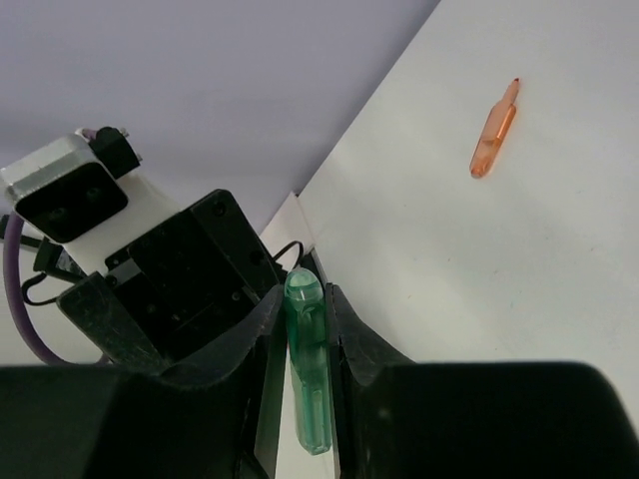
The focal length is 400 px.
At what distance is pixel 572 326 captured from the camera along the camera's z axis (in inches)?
11.75

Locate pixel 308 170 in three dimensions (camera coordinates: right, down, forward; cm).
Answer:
(-2.7, -14.2, 77.8)

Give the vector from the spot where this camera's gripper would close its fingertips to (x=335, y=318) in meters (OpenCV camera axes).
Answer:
(0.009, 0.001, -0.043)

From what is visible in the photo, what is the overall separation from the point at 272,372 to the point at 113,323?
131mm

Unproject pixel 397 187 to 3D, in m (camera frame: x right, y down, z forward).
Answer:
(0.103, -0.074, 0.532)

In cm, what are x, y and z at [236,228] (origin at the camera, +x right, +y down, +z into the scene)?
(-4.5, -0.8, 21.0)

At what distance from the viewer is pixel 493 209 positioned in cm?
39.6

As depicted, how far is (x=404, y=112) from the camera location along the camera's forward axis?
0.584 meters

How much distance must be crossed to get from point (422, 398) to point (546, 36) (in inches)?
20.14

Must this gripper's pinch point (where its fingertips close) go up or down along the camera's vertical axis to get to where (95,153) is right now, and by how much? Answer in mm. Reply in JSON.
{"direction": "up", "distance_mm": 63}

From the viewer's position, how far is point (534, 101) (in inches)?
15.86

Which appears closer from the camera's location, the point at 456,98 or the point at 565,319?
the point at 565,319

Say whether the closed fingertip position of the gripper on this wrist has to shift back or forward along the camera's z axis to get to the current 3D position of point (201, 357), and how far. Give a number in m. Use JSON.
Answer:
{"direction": "back", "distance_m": 0.067}

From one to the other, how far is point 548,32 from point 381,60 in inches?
12.03

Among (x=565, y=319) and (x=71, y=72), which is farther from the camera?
(x=71, y=72)

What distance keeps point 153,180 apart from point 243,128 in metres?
0.192

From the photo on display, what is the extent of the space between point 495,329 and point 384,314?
0.141 metres

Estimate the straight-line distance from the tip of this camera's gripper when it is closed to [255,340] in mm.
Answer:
59

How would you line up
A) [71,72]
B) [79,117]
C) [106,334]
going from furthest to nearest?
[79,117] > [71,72] > [106,334]

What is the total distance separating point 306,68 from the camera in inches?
25.96

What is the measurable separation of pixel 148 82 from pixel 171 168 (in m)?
0.152

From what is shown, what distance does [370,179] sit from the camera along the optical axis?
590mm

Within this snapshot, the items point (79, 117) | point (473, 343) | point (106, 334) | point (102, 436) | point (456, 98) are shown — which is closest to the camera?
point (102, 436)

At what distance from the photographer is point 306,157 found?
760 millimetres

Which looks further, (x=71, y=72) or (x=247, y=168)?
(x=247, y=168)

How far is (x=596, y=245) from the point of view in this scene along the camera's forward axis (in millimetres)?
306

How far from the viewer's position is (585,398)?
1.26 inches
